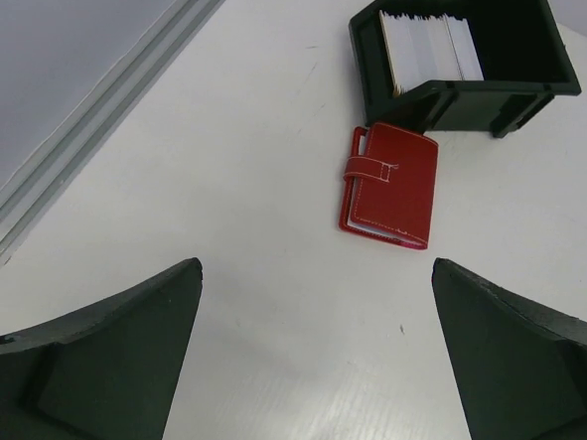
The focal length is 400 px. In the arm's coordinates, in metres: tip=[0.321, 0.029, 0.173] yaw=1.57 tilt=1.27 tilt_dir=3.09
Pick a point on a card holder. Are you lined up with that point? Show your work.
Card holder: at (389, 186)
Going straight down, the gripper lands at: (282, 326)
Error right in the image ≈ 0.086 m
Error up in the image ≈ 0.112 m
Image right, in the arm's axes = (cos(yaw), sin(yaw)) = (cos(1.57), sin(1.57)) = (0.001, 1.000)
Image up, in the arm's axes = (-sin(yaw), cos(yaw)) = (-1.000, 0.001)
Move = error right * image right + error up * image up = 0.086 * (0.001, 1.000) + 0.112 * (-1.000, 0.001) = (-0.112, 0.086) m
New position = tip + move = (0.321, 0.029) + (-0.112, 0.086) = (0.209, 0.115) m
Distance to move = sqrt((-0.112)^2 + 0.086^2) = 0.141 m
Lined up (within 0.02 m)? 0.141 >= 0.02, so no
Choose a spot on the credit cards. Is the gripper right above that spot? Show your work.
Credit cards: at (429, 51)
Going straight down, the gripper lands at: (282, 326)
Error right in the image ≈ 0.118 m
Error up in the image ≈ 0.227 m
Image right, in the arm's axes = (cos(yaw), sin(yaw)) = (cos(1.57), sin(1.57)) = (0.001, 1.000)
Image up, in the arm's axes = (-sin(yaw), cos(yaw)) = (-1.000, 0.001)
Move = error right * image right + error up * image up = 0.118 * (0.001, 1.000) + 0.227 * (-1.000, 0.001) = (-0.227, 0.118) m
New position = tip + move = (0.321, 0.029) + (-0.227, 0.118) = (0.094, 0.147) m
Distance to move = sqrt((-0.227)^2 + 0.118^2) = 0.256 m
Lined up (within 0.02 m)? 0.256 >= 0.02, so no
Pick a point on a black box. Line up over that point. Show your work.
Black box: at (467, 101)
Going straight down, the gripper lands at: (282, 326)
Error right in the image ≈ 0.144 m
Error up in the image ≈ 0.174 m
Image right, in the arm's axes = (cos(yaw), sin(yaw)) = (cos(1.57), sin(1.57)) = (0.001, 1.000)
Image up, in the arm's axes = (-sin(yaw), cos(yaw)) = (-1.000, 0.001)
Move = error right * image right + error up * image up = 0.144 * (0.001, 1.000) + 0.174 * (-1.000, 0.001) = (-0.174, 0.144) m
New position = tip + move = (0.321, 0.029) + (-0.174, 0.144) = (0.147, 0.173) m
Distance to move = sqrt((-0.174)^2 + 0.144^2) = 0.226 m
Lined up already (within 0.02 m)? 0.226 >= 0.02, so no
